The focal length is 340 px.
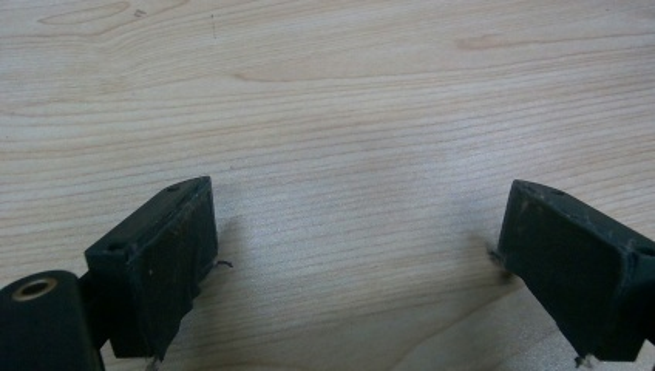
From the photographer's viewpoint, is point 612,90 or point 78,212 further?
point 612,90

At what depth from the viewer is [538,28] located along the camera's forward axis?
142mm

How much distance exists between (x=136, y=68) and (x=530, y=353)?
164 mm

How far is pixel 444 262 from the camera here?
0.10 metres

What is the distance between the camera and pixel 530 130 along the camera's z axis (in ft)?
0.39

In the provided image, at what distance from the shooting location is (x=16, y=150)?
0.12m

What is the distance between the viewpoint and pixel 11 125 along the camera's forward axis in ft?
0.39

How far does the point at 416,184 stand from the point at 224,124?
2.77 inches

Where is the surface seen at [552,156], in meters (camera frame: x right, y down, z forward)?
(0.077, -0.010, 0.114)

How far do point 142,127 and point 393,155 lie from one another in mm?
89

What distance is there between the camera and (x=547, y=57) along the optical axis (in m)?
0.14

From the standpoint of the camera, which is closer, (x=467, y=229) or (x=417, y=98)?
(x=467, y=229)

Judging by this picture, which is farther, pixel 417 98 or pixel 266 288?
pixel 417 98

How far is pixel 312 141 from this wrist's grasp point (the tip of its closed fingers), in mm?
28

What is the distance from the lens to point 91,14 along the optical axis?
0.15 m

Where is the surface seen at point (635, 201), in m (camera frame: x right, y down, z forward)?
(0.098, 0.005, 0.106)

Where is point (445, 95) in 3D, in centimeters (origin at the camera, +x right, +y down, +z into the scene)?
(4.4, -3.4, 12.6)

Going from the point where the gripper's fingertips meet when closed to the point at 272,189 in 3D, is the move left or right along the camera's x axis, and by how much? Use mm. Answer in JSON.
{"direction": "left", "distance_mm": 27}

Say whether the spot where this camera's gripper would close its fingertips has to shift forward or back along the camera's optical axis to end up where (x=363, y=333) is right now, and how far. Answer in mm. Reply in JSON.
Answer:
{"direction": "back", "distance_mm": 23}

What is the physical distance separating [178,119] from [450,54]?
0.11 metres

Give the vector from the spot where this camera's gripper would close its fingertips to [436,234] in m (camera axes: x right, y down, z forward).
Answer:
(0.024, 0.007, -0.011)

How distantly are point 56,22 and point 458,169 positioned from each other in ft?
0.58

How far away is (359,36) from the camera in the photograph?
5.53 inches

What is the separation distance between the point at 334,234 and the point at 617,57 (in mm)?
136

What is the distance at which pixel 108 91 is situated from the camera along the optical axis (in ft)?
0.42
